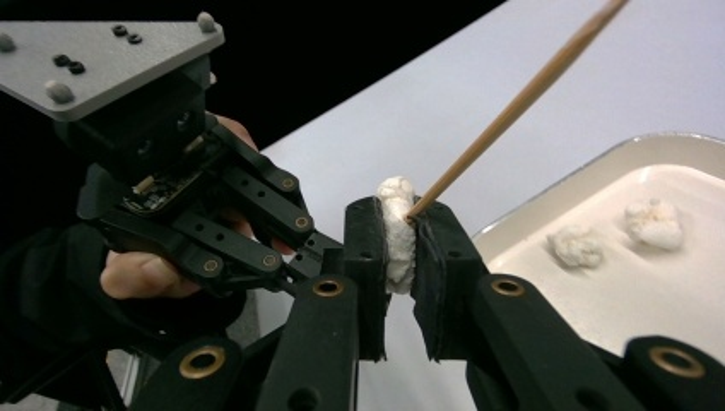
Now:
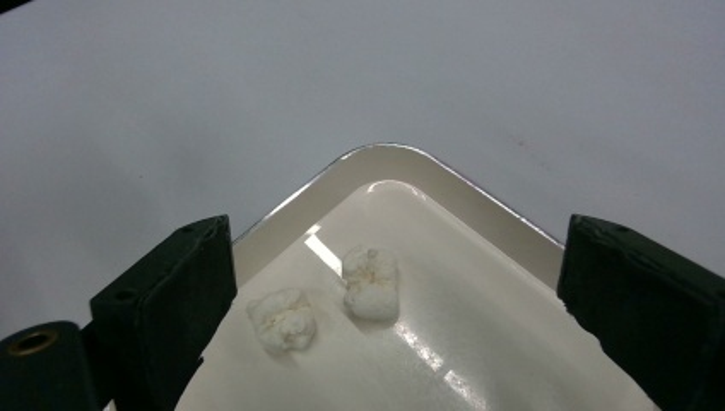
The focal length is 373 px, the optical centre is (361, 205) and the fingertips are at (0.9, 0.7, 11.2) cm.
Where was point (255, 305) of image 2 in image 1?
[555, 234]
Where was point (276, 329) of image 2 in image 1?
[573, 247]
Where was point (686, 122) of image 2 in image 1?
out of view
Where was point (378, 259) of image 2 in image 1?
[661, 205]
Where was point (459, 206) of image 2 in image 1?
out of view
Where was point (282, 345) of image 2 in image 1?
[580, 257]
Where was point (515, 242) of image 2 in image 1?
out of view
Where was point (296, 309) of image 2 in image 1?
[588, 237]
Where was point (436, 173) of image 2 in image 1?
[714, 152]
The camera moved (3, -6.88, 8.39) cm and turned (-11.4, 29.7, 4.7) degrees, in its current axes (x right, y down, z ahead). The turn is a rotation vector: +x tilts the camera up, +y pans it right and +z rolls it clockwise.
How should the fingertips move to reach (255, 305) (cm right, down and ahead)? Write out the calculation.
In image 1: (555, 234)
Lens distortion: small
With the camera's turn undone = (555, 234) rotated by (11.4, -29.7, -4.7) degrees = (345, 152)
Shift in y = 152 - 305 = -153 px
Pixels from centre = 152 - 205 = -53 px
Depth = (focal length * move down - pixels from centre * move ahead) / shift = (373 * (-6.88) - (-53) * 8.39) / (-153) = (-2566.24 - (-444.67)) / (-153) = -2121.57 / (-153) = 13.9 cm
Right of the camera = (x - centre x) * depth / focal length = (255 - 361) * 13.9 / 373 = -4.0 cm
Down from the camera = (y - centre y) * depth / focal length = (305 - 205) * 13.9 / 373 = 3.7 cm
Offset = (right, down, depth) - fingertips = (-4.0, 3.7, 13.9) - (0.9, 0.7, 11.2) = (-4.9, 3.0, 2.7) cm
Between the fingers? no
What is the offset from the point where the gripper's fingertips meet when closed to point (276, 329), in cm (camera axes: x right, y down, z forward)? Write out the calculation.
In image 1: (573, 247)
Lens distortion: small
With the camera's turn undone = (573, 247) rotated by (11.4, -29.7, -4.7) degrees = (360, 163)
Shift in y = 163 - 329 = -166 px
Pixels from centre = 163 - 205 = -42 px
Depth = (focal length * move down - pixels from centre * move ahead) / shift = (373 * (-6.88) - (-42) * 8.39) / (-166) = (-2566.24 - (-352.38)) / (-166) = -2213.86 / (-166) = 13.3 cm
Right of the camera = (x - centre x) * depth / focal length = (276 - 361) * 13.3 / 373 = -3.0 cm
Down from the camera = (y - centre y) * depth / focal length = (329 - 205) * 13.3 / 373 = 4.4 cm
Offset = (right, down, depth) - fingertips = (-3.0, 4.4, 13.3) - (0.9, 0.7, 11.2) = (-3.9, 3.7, 2.1) cm
Between the fingers? no
